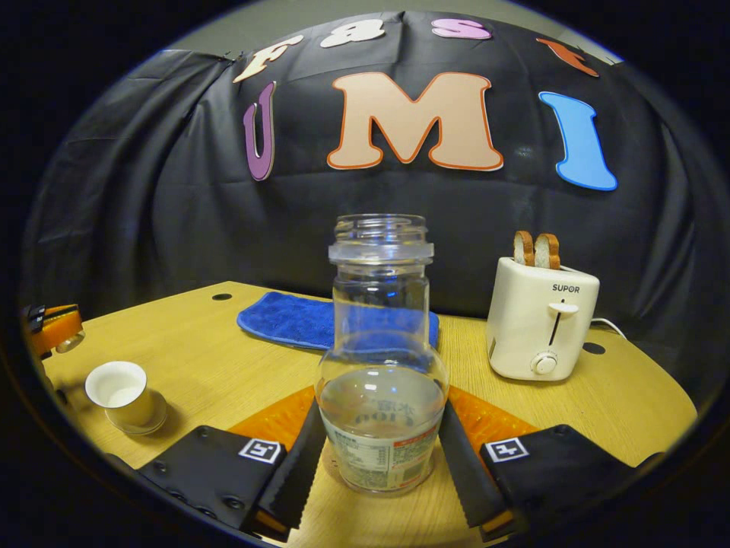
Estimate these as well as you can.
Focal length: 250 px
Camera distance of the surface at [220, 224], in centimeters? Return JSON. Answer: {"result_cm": 71.8}
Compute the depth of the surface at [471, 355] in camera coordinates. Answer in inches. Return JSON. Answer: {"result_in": 13.4}
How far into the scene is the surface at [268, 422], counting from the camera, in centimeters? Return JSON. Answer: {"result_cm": 9.0}
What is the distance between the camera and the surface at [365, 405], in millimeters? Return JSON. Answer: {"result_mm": 84}
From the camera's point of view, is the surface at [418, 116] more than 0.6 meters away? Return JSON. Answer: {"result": false}
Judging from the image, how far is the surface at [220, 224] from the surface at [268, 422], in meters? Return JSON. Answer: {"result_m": 0.824}
